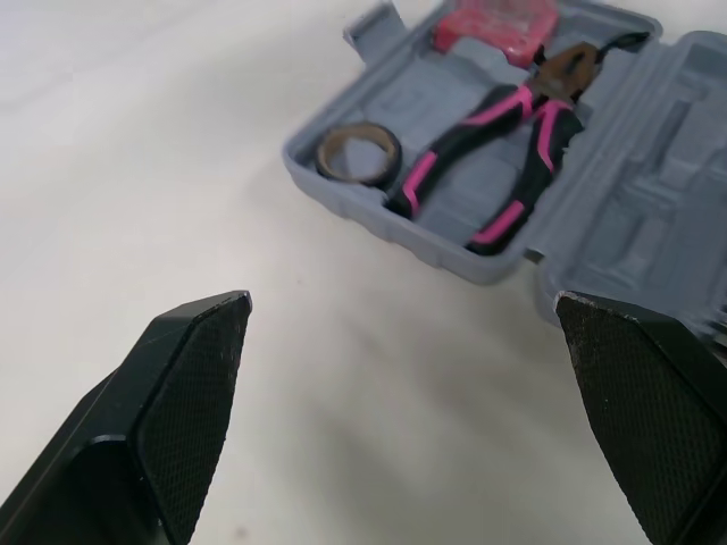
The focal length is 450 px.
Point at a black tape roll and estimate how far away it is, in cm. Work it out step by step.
Position in the image: (372, 133)
Edges: (319, 146), (401, 159)
Apparent size = √((401 − 319)² + (159 − 146)²) = 83 px
Real size ≈ 4.1 cm
Depth = focal length × real size ÷ apparent size = 450 × 4.1 ÷ 83 = 22.2 cm
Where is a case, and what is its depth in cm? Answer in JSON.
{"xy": [627, 227], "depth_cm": 18.6}
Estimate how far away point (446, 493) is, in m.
0.143
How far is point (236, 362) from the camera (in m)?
0.093
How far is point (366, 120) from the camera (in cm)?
23.2
